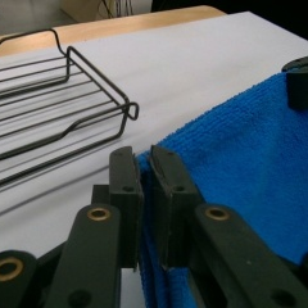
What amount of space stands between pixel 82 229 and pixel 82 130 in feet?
0.708

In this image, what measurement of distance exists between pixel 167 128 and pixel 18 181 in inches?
6.19

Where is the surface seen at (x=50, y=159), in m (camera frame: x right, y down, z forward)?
(-0.091, 0.005, 0.234)

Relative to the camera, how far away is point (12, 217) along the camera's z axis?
7.48 inches

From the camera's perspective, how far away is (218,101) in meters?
0.355

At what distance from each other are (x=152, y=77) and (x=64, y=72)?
0.364 feet

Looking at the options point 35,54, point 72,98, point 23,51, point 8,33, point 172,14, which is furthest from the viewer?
point 8,33

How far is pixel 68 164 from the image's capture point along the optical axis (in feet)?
0.773

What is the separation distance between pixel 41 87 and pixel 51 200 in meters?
0.151

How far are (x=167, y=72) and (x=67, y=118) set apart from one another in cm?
16.5

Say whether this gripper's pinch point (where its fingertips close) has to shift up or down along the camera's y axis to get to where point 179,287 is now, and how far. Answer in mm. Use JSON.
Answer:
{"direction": "down", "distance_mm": 39}

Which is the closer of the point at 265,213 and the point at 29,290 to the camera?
the point at 29,290

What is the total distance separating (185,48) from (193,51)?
0.014 m

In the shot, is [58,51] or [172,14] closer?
[58,51]

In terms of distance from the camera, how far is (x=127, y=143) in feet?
0.887

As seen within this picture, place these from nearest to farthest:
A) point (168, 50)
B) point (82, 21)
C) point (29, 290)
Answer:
point (29, 290) < point (168, 50) < point (82, 21)

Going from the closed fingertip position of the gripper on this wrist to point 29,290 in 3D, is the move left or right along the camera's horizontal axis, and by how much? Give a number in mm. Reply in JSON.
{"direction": "left", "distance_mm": 17}

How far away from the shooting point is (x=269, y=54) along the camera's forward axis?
488 mm

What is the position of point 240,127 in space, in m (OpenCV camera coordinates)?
(0.043, -0.013, 0.148)

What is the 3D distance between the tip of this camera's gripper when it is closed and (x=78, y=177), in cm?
12.8

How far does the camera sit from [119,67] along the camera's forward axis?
0.363 m

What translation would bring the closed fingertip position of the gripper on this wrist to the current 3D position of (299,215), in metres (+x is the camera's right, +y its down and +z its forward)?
(0.094, 0.030, 0.069)

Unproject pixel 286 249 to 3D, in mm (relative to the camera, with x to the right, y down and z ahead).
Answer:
(79, 57, 180)

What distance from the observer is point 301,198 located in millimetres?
182

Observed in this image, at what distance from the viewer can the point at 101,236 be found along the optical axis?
2.45 inches

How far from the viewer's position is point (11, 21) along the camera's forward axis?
166.5cm
